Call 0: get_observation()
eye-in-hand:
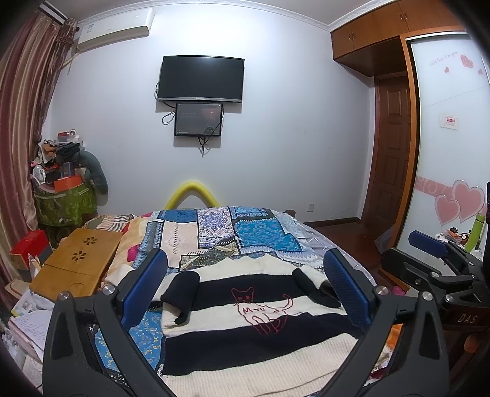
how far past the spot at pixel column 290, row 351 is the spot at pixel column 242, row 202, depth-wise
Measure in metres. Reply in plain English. The extra depth of the spot at pixel column 242, row 202 over the spot at pixel column 290, row 351 is 1.63 m.
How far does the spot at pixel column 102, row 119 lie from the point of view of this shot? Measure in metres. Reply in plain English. As far as I can tell, the spot at pixel column 102, row 119 is 1.27 m from the camera.
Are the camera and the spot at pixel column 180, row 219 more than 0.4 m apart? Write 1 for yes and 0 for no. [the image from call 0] 1
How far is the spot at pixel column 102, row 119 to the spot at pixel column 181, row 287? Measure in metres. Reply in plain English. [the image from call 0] The estimated distance from the spot at pixel column 181, row 287 to the spot at pixel column 102, row 119 is 1.75 m.
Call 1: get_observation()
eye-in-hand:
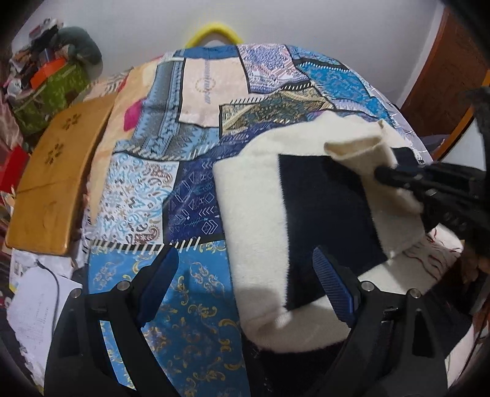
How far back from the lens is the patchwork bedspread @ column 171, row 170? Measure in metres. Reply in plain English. The camera depth at the patchwork bedspread @ column 171, row 170 is 0.25 m.
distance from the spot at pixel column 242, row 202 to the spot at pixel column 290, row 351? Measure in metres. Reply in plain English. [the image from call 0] The 3D distance between the spot at pixel column 242, row 202 and the spot at pixel column 290, row 351 comes to 1.64 m.
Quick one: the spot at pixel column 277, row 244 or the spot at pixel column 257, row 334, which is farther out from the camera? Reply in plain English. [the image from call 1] Between the spot at pixel column 257, row 334 and the spot at pixel column 277, row 244, the more distant from the lens is the spot at pixel column 277, row 244.
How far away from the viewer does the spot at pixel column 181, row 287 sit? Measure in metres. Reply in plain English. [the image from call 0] The camera sees the spot at pixel column 181, row 287 at a depth of 0.39 m.
